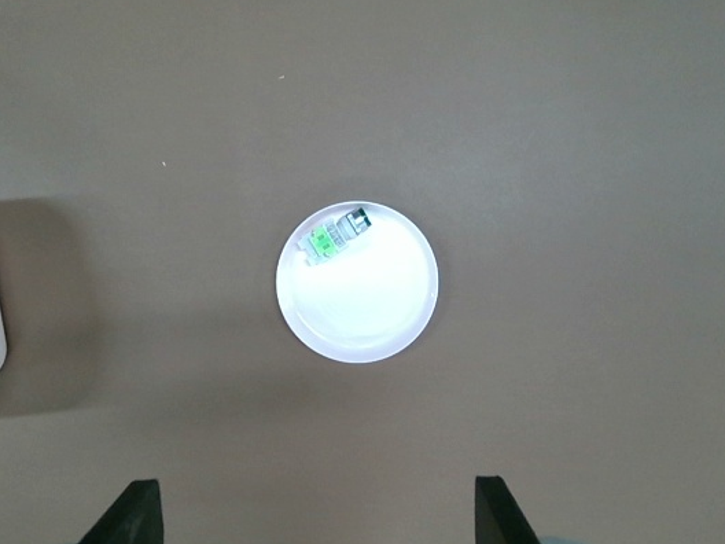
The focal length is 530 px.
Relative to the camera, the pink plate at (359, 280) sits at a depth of 61.6 cm.
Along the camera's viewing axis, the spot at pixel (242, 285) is 62.1 cm out.
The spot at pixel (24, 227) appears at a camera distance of 61.8 cm.
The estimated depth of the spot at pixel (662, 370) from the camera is 62.4 cm.
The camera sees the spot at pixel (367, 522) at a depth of 63.9 cm.
